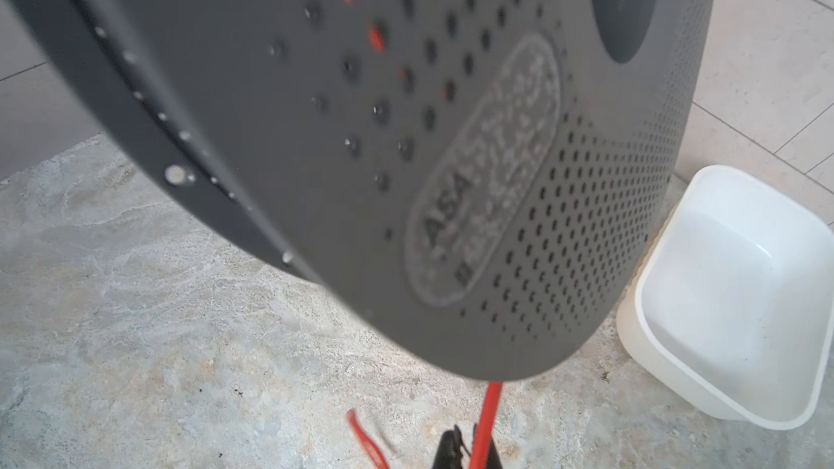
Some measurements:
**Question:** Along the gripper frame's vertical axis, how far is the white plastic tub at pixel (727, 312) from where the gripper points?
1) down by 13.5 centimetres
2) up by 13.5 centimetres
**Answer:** 1)

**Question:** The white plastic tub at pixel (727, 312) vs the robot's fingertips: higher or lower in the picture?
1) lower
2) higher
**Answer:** 2)

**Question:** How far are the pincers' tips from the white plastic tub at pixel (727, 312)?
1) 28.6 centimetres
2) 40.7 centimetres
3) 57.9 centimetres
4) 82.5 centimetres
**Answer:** 2)

